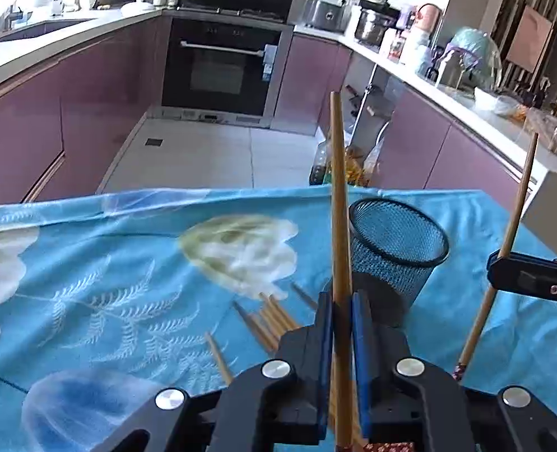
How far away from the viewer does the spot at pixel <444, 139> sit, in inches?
40.4 inches.
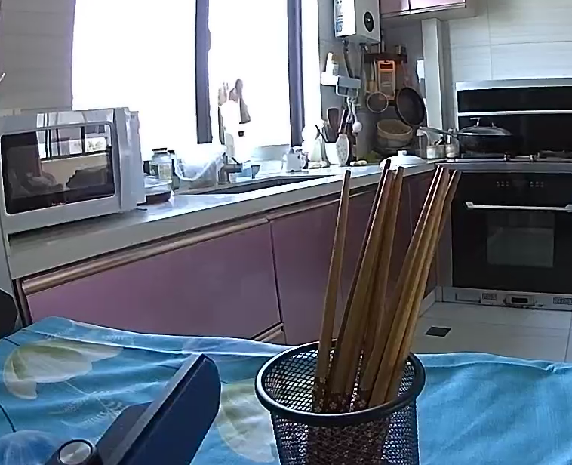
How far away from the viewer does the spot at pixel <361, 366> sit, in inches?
10.4 inches.
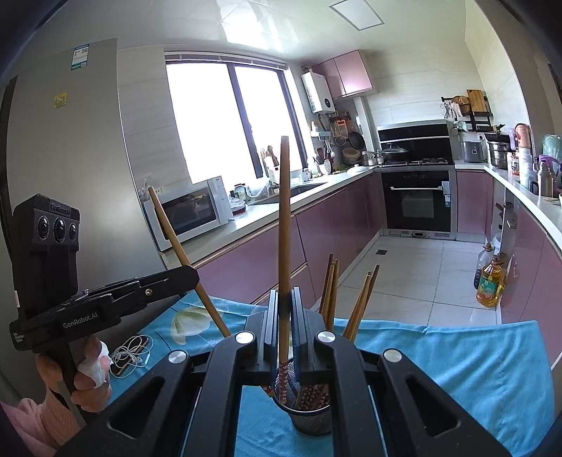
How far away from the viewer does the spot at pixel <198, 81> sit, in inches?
52.5 inches.
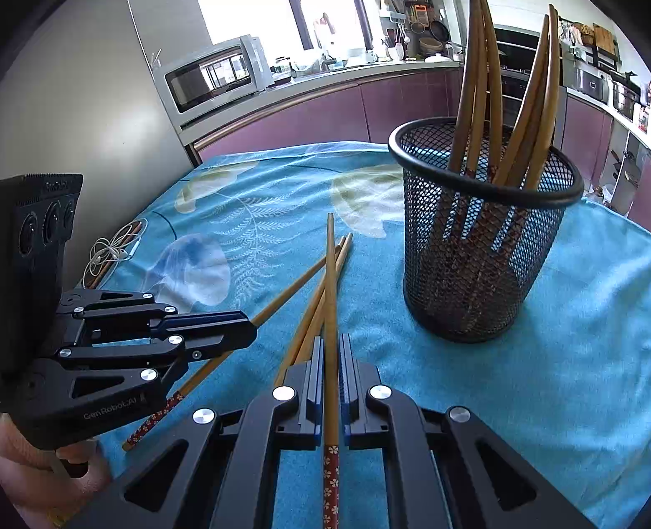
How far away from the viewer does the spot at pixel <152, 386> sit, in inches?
3.0 inches.
